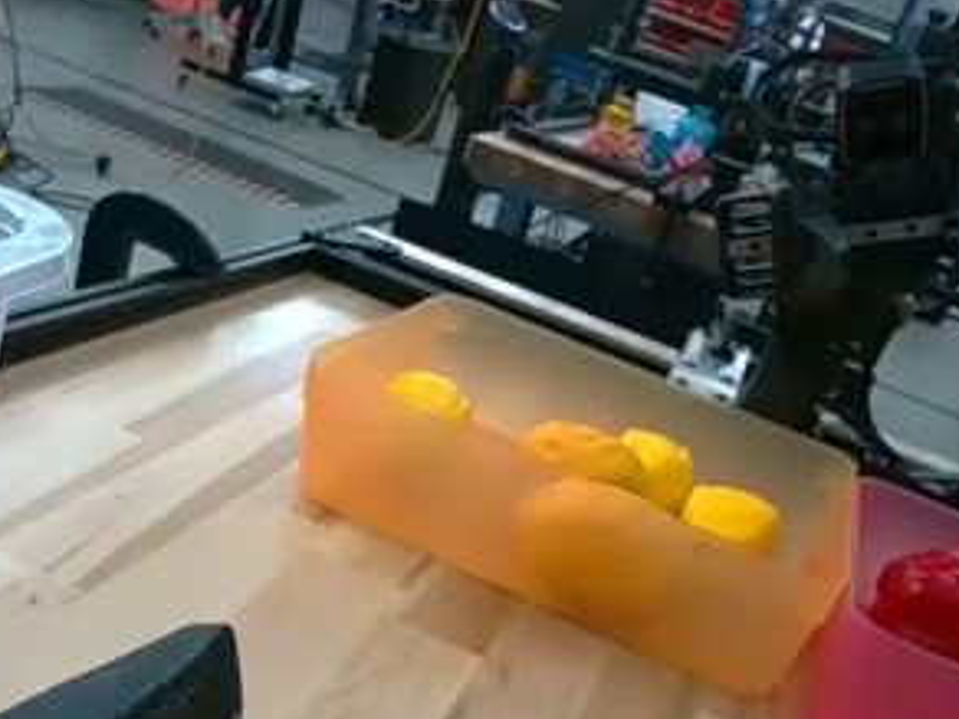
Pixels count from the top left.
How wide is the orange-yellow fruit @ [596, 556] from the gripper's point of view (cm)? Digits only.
5.9
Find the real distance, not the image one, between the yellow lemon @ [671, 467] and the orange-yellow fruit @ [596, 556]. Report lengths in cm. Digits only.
10.9
